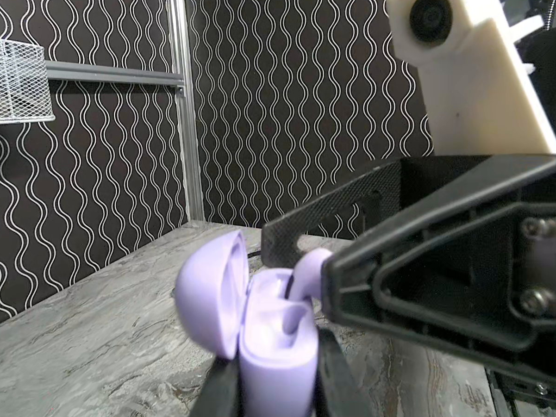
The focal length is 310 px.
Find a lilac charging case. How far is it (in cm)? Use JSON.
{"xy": [239, 318], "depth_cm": 8.1}
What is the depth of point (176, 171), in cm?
94.8
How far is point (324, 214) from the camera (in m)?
0.129
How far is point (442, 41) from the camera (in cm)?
12.5
